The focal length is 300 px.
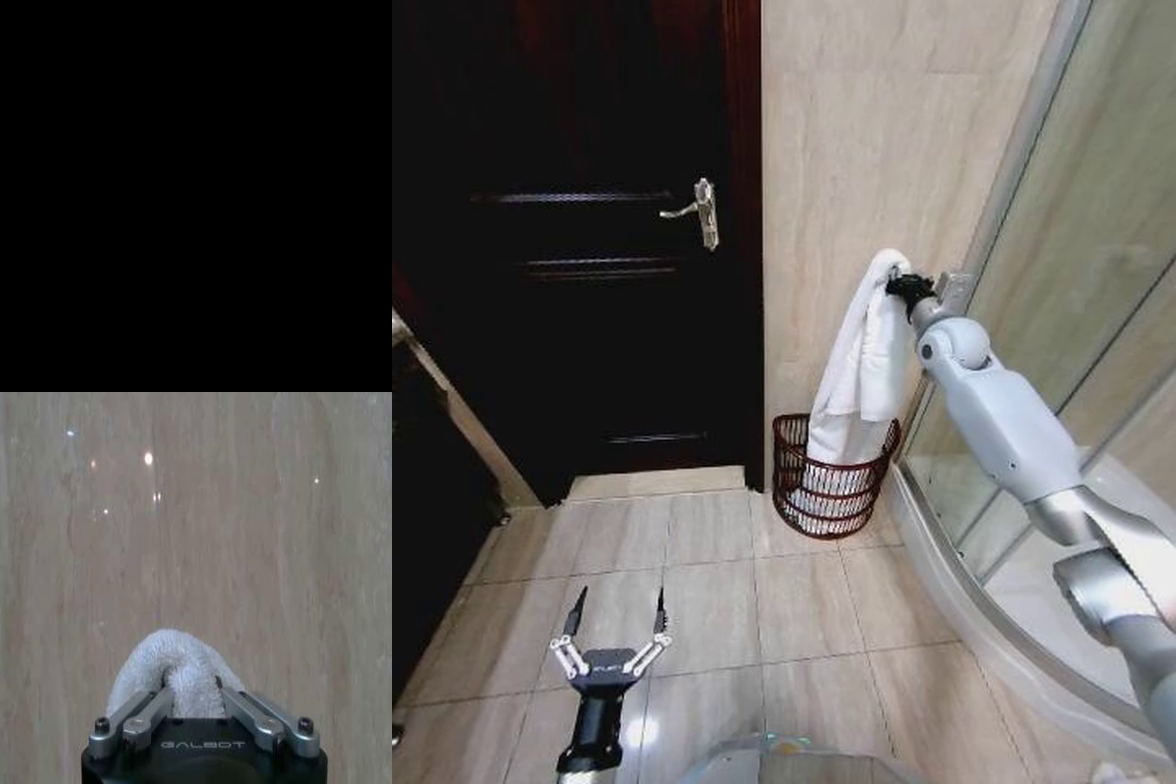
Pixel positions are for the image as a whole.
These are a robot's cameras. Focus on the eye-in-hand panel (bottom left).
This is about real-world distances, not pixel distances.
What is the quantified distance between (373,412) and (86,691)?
349 millimetres

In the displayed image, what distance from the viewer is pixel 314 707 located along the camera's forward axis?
0.976 feet

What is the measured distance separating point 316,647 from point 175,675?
0.186 m

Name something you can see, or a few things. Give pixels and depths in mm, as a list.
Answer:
- towel (172, 668): 167 mm

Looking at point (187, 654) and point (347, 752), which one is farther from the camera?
point (347, 752)

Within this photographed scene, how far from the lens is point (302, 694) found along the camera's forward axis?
29.8 centimetres

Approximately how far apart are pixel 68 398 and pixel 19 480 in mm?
82

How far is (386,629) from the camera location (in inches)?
11.86

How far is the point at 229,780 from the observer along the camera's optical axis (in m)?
0.105

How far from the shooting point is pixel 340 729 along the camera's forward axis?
0.297m

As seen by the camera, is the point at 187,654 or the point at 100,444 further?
the point at 100,444

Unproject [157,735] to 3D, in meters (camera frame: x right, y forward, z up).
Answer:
(-0.016, 0.128, -0.047)

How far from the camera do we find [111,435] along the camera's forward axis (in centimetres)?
30.7

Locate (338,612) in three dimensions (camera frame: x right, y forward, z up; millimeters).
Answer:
(137, 302, -18)

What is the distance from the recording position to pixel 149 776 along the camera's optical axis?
0.341 feet

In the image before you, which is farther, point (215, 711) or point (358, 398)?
point (358, 398)

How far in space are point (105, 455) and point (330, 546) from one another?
23.5 cm

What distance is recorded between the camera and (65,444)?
1.001ft
